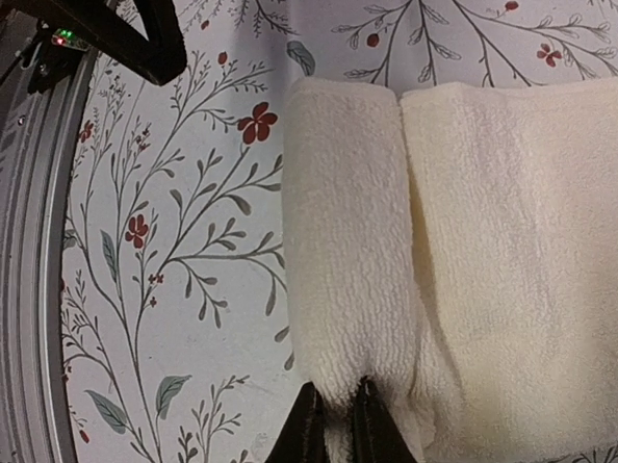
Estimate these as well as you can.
Q: Give me the fingertip distance to the cream towel at (528, 343). I need it in millimetres.
A: roughly 57mm
